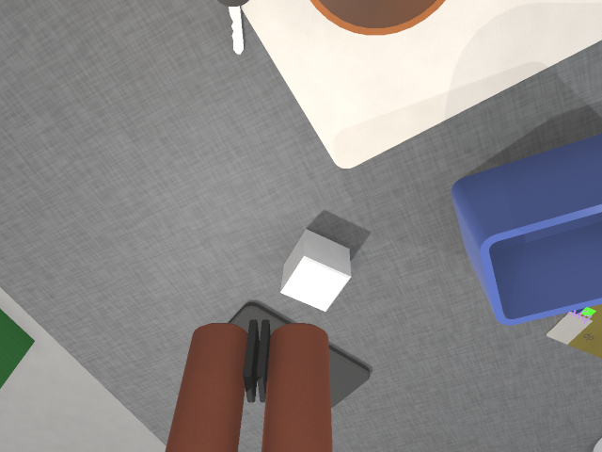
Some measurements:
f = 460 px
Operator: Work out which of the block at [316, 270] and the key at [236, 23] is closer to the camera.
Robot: the key
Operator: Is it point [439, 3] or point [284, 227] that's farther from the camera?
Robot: point [284, 227]
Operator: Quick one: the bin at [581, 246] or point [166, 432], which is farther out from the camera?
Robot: point [166, 432]
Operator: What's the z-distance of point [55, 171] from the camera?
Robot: 34.3 cm
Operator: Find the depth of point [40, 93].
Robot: 31.3 cm
